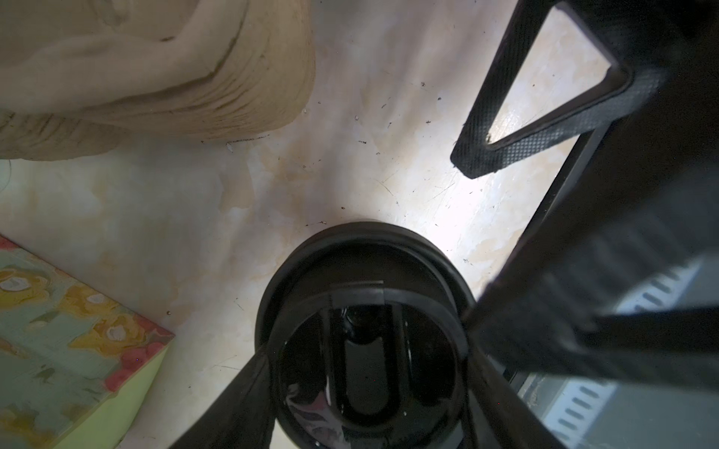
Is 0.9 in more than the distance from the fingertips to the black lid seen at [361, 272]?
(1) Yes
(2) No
2
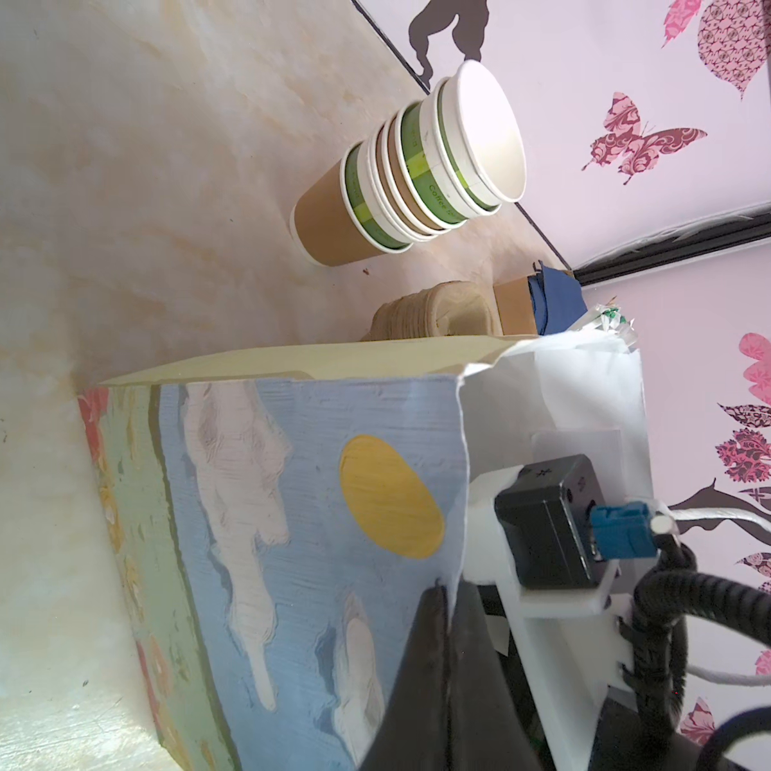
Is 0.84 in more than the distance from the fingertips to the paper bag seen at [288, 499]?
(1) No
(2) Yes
1
